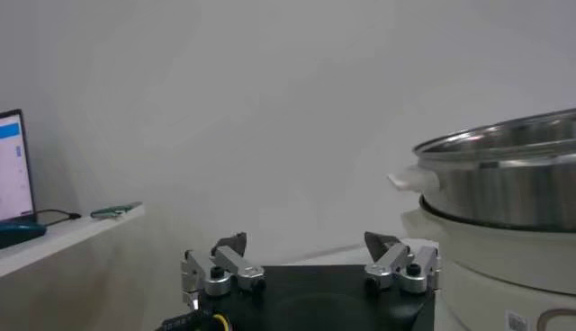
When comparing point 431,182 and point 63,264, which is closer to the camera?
point 431,182

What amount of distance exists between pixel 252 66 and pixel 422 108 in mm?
382

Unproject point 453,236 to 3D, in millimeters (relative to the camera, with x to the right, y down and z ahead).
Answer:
(176, 73, 318)

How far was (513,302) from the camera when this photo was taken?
0.897 ft

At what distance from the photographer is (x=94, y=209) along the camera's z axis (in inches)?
28.22

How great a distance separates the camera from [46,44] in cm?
68.6

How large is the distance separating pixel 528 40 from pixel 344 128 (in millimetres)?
413

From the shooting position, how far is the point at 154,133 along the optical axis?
68.8 centimetres

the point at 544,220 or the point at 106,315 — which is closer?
the point at 544,220

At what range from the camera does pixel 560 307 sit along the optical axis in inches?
9.72

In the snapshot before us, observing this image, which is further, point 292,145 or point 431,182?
point 292,145

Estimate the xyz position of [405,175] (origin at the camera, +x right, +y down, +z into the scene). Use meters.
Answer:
(0.137, 0.009, 0.353)

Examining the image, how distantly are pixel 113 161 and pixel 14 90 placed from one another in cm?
29.3

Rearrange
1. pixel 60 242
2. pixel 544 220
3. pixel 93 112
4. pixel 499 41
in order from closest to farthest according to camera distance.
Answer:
pixel 544 220, pixel 60 242, pixel 499 41, pixel 93 112

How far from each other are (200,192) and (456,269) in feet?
1.779

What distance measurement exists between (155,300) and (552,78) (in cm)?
102.5

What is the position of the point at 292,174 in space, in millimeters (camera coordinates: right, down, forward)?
(5, 13, 672)

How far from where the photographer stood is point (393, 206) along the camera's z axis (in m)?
0.661

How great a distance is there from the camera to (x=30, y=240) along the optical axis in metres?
0.431

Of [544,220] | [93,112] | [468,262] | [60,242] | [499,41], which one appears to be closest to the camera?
[544,220]

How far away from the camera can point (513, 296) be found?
272mm

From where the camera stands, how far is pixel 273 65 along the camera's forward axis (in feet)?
2.136

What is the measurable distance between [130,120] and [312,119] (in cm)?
42.7
